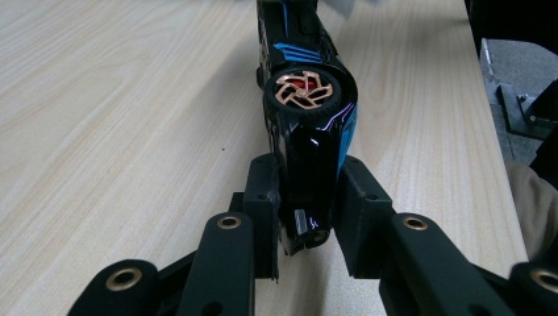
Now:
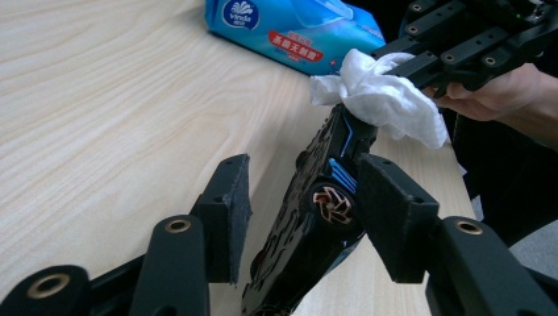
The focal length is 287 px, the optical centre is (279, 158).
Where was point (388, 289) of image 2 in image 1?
hidden
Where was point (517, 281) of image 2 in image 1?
on the gripper
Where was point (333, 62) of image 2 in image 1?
out of view
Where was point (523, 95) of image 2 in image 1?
out of view
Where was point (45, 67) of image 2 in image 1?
out of view
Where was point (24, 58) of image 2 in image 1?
out of view
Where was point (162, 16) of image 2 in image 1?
out of view
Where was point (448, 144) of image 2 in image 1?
[461, 20]
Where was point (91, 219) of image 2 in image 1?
out of view
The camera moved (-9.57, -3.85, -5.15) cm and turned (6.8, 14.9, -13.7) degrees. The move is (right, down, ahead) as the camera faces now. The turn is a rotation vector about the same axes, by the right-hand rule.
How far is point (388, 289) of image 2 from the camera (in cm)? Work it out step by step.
Match in image 1: hidden, so can't triangulate
Depth by eye ≈ 17.1 cm
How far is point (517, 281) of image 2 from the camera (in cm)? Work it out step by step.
Match in image 1: it moves with the camera, so can't triangulate
Depth by eye ≈ 5.0 cm
